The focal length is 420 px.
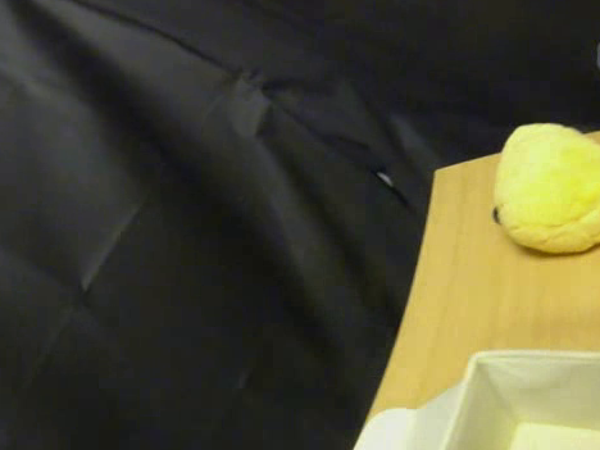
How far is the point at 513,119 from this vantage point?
0.74 m

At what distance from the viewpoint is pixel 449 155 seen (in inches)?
37.25

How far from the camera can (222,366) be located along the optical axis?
2.501 feet

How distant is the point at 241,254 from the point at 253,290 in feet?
0.29

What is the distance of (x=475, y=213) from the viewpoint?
2.080 feet

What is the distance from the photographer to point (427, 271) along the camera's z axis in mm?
634

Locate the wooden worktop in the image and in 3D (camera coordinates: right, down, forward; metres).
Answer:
(514, 304), at (0.269, 0.089, 0.467)

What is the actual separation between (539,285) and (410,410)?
9.36 inches

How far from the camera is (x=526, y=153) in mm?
438

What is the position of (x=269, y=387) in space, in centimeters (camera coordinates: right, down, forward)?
(-5.4, 38.4, 81.1)

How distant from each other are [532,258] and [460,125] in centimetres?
45.4

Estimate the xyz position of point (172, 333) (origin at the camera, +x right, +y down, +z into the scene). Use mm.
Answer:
(-233, 227, 723)

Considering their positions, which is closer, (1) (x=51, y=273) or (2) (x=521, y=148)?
(2) (x=521, y=148)

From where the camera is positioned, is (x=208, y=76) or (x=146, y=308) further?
(x=208, y=76)

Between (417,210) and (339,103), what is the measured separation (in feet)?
1.17

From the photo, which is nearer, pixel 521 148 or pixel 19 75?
pixel 521 148

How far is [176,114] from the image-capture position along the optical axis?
2.711 feet

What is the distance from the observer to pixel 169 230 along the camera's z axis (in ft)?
2.54
